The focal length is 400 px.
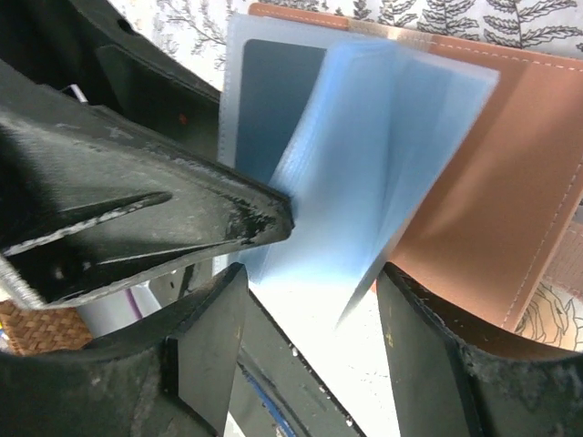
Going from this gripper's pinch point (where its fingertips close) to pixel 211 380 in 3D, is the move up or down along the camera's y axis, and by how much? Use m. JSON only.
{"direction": "down", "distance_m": 0.021}

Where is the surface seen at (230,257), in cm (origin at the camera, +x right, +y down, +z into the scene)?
(-2.2, 1.4, 14.4)

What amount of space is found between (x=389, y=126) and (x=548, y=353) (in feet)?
0.255

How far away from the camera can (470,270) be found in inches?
5.02

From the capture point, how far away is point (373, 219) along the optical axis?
131 mm

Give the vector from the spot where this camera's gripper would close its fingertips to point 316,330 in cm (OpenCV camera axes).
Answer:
(0.7, 4.3, 6.9)

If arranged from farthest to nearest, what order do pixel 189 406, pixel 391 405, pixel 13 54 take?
pixel 391 405 → pixel 13 54 → pixel 189 406

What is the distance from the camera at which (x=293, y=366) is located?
0.793 ft

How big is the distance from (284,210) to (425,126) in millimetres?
48

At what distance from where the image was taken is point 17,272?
11.5cm

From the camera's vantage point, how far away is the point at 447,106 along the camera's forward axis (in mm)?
108

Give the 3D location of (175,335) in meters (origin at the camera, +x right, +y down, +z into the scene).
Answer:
(-0.023, 0.024, 0.081)

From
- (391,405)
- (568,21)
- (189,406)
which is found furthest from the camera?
(391,405)

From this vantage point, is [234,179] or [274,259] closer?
[234,179]

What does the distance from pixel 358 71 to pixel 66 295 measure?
10.9 centimetres

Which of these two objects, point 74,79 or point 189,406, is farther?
point 74,79

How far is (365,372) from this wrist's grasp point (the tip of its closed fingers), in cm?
8.2

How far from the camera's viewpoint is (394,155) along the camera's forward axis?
12.2 cm

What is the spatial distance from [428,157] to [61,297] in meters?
0.120

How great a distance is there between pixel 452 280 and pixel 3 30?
16.8 centimetres

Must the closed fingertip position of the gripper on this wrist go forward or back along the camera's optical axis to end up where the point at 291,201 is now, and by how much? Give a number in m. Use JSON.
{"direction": "back", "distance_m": 0.031}

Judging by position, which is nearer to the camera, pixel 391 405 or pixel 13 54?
pixel 13 54

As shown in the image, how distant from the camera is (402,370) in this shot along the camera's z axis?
0.349 feet

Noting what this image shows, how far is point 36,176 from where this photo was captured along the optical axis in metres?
0.109

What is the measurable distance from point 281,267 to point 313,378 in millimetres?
122

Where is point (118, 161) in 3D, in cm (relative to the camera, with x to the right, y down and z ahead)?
(-4.3, -1.4, 10.2)

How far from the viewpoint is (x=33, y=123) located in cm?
9.4
